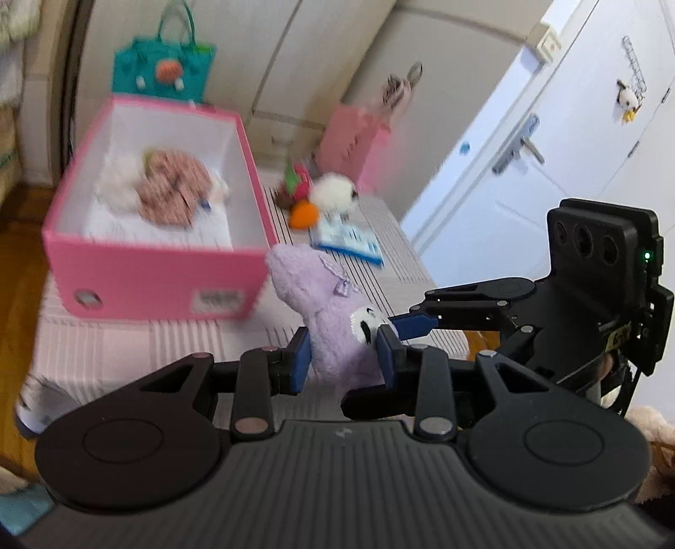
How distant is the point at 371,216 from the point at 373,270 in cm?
16.4

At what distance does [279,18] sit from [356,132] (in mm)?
512

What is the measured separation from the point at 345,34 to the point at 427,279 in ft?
3.28

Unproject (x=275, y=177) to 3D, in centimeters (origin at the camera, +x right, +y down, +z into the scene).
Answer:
(-12.1, -15.6, 56.3)

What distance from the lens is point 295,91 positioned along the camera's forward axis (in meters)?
1.11

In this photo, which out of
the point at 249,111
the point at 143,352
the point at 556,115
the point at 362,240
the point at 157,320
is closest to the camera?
the point at 143,352

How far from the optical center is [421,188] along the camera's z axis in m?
0.85

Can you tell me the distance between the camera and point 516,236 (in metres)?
1.12

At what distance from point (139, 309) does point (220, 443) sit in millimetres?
258

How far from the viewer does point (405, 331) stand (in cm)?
21.1

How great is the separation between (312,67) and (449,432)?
4.175 ft

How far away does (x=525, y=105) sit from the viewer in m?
0.68

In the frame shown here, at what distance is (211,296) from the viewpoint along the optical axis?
27.4cm

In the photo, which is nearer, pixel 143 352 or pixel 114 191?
pixel 143 352

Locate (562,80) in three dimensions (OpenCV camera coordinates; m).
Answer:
(0.635, -0.516, 0.621)

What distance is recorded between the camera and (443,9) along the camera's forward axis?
0.77 m

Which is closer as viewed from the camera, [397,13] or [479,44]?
[479,44]

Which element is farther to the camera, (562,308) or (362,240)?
(362,240)

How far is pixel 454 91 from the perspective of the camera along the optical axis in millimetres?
746

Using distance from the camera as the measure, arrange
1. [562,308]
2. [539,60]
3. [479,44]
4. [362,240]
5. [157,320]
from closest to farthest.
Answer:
1. [562,308]
2. [157,320]
3. [362,240]
4. [539,60]
5. [479,44]

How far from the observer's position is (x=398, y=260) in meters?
0.56

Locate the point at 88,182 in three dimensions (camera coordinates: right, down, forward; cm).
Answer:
(-29.9, -9.3, 27.5)

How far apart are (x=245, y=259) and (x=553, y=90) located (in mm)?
927
